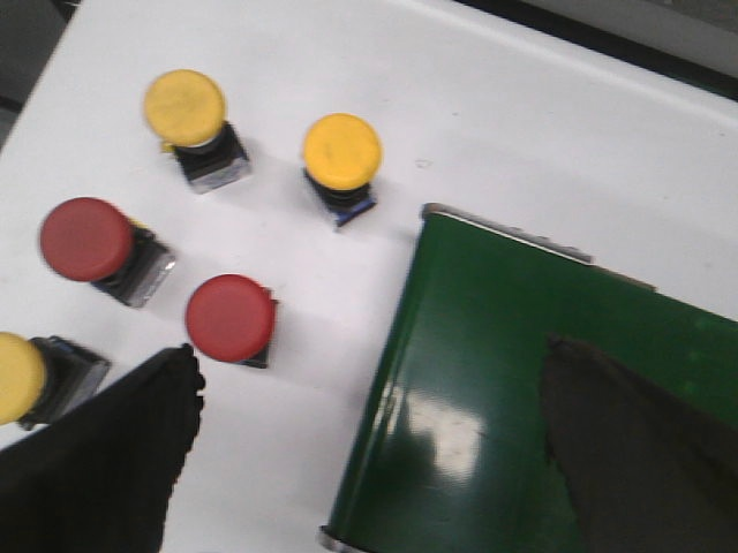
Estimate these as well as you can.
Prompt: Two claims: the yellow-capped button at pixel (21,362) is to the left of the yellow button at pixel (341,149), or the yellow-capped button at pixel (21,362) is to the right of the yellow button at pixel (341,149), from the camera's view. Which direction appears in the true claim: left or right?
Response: Left.

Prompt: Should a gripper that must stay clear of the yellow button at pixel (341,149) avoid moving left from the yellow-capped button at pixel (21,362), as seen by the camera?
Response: No.

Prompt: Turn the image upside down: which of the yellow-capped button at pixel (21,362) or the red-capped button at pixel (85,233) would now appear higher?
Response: The yellow-capped button.

